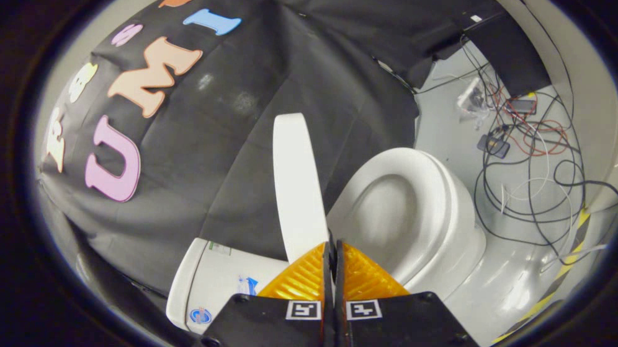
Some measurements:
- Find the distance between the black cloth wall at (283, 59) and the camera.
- The depth of the black cloth wall at (283, 59) is 742 mm.
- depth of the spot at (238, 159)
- From the viewpoint of this photo, the spot at (238, 159) is 661 mm away.
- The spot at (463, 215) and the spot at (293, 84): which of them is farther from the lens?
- Comparing the spot at (463, 215) with the spot at (293, 84), the object at greater depth is the spot at (293, 84).
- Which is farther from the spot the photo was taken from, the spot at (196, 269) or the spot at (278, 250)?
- Between the spot at (196, 269) and the spot at (278, 250), the object deeper in the scene is the spot at (278, 250).
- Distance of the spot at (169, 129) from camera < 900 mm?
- yes
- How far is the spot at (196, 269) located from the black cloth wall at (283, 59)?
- Measured point to point, the spot at (196, 269) and the black cloth wall at (283, 59) are 893 mm apart.
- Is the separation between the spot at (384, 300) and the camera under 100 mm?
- yes
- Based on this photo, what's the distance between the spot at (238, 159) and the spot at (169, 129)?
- In the real scene, the spot at (238, 159) and the spot at (169, 129) are separated by 287 mm, point to point.
